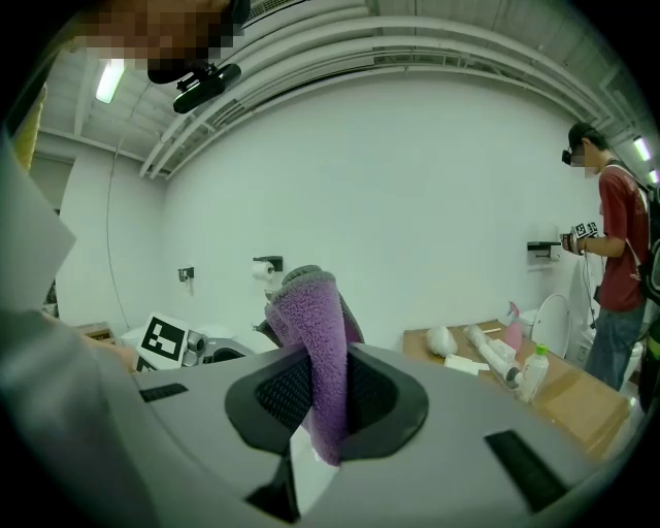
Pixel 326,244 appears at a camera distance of 0.888 m.
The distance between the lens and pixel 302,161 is 0.935 m.
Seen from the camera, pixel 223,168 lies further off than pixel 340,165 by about 0.310 m.
